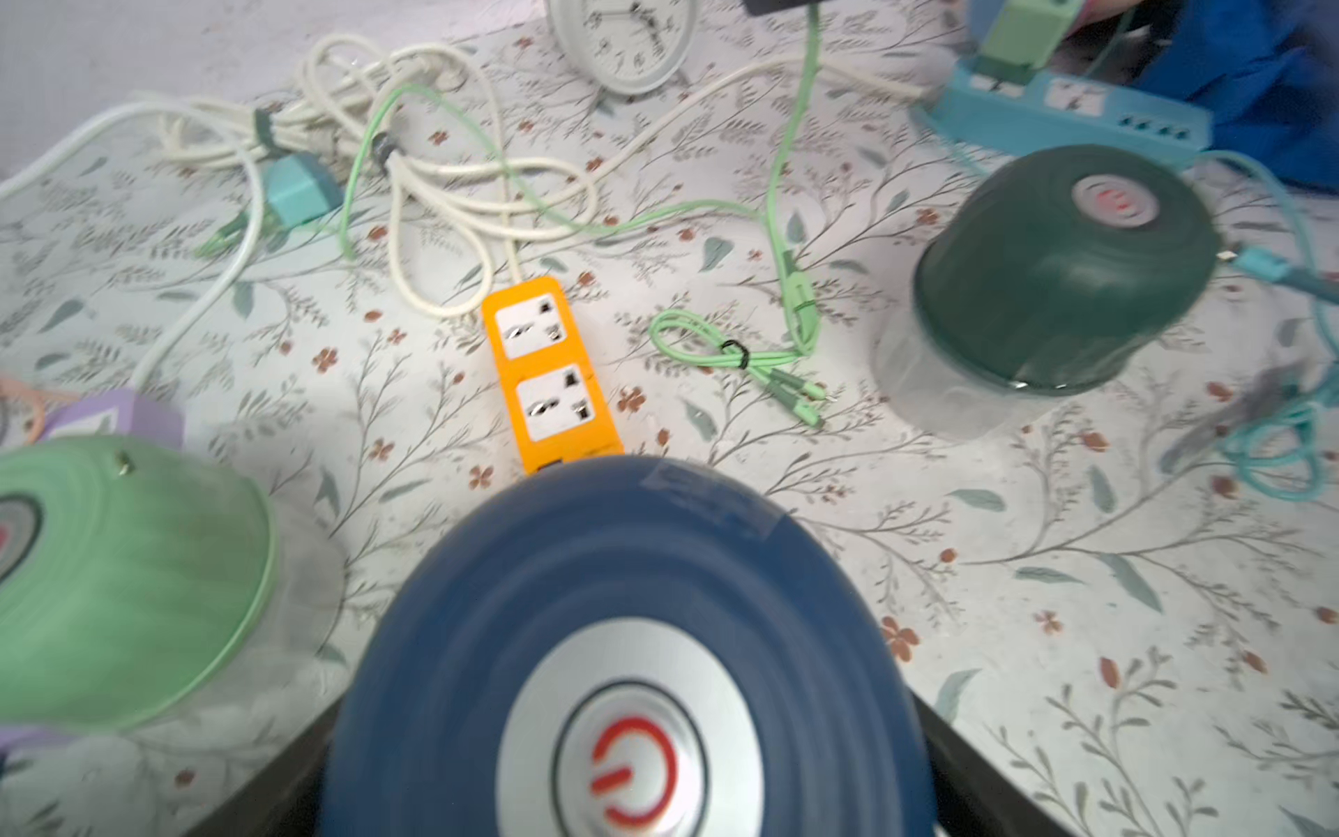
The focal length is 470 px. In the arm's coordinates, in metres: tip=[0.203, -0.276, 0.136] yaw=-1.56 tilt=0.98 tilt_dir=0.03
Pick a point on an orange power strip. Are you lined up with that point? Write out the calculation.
Orange power strip: at (560, 413)
Where the gripper would land if lowered straight down: (637, 679)
Error right in the picture ~ -0.041 m
Error up in the picture ~ 0.111 m
Picture right, in the arm's axes = (cos(yaw), sin(yaw)) = (cos(-1.56), sin(-1.56)) = (0.011, -1.000)
Picture up, in the arm's axes = (-sin(yaw), cos(yaw)) = (1.000, 0.011)
Move = error right * picture right + error up * picture up = -0.041 * (0.011, -1.000) + 0.111 * (1.000, 0.011) = (0.111, 0.042) m
Target = tip + move = (0.203, -0.276) + (0.111, 0.042) = (0.314, -0.234) m
Distance to move = sqrt(0.111**2 + 0.042**2) = 0.119 m
Lined up (within 0.02 m)? 0.119 >= 0.02, so no
